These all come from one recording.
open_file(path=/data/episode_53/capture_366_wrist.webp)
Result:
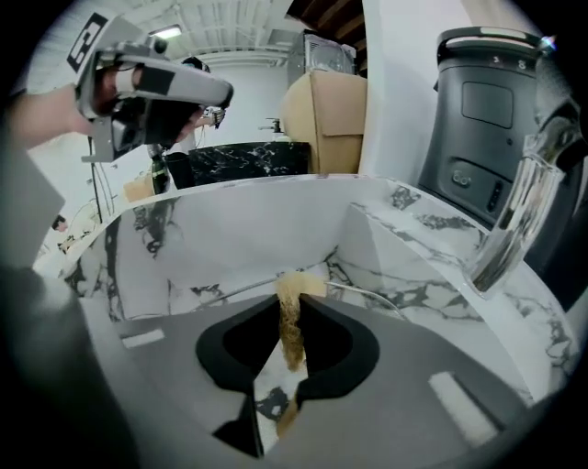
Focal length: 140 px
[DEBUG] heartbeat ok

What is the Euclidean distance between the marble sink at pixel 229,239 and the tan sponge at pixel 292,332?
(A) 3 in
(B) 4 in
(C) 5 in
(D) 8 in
(C)

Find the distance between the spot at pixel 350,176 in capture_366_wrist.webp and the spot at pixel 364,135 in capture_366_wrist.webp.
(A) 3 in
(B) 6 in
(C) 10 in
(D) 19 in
(D)

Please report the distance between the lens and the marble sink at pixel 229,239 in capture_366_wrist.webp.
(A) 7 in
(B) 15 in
(A)

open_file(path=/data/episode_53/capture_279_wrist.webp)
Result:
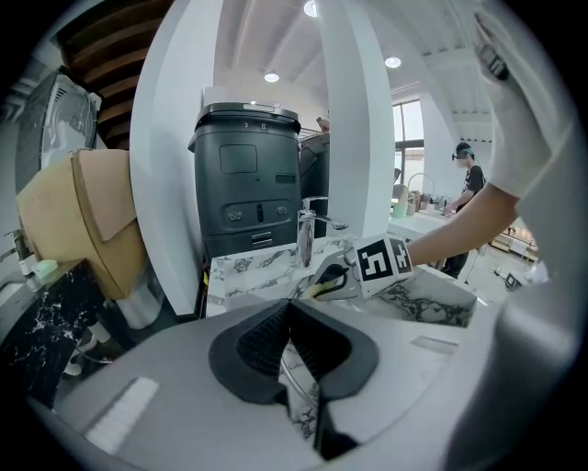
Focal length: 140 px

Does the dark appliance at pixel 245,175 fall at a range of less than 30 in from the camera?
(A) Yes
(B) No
(A)

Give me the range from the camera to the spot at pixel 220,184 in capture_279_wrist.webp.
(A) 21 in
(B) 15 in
(A)

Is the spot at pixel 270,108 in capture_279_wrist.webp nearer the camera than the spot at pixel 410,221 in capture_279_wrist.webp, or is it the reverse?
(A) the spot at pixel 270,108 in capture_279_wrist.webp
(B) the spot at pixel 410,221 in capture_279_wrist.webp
(A)

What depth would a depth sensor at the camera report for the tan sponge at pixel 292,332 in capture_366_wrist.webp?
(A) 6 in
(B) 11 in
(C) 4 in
(C)

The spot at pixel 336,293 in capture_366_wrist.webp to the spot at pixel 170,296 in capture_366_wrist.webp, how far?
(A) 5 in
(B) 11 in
(B)

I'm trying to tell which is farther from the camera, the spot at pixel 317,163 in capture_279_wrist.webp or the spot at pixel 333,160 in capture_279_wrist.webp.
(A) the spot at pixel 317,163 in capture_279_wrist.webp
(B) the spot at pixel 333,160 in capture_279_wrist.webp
(A)

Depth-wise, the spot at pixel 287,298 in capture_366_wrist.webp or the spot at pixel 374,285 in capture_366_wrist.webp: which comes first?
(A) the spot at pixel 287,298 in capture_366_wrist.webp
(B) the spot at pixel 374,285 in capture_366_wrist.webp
(A)

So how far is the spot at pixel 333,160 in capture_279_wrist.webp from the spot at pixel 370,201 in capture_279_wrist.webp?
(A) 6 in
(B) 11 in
(B)

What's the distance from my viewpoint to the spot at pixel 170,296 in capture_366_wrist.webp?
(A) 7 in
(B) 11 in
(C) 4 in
(A)

